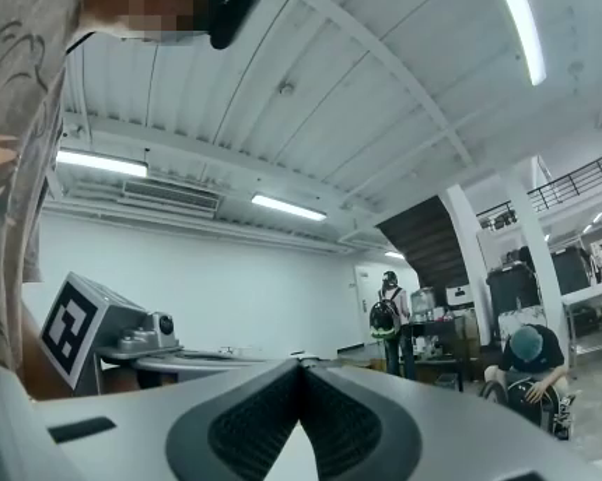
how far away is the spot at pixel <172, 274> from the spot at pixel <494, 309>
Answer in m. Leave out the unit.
4.48
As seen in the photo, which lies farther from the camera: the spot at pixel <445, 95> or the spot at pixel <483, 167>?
spot at pixel <483, 167>
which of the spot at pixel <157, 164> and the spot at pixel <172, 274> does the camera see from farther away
spot at pixel <172, 274>
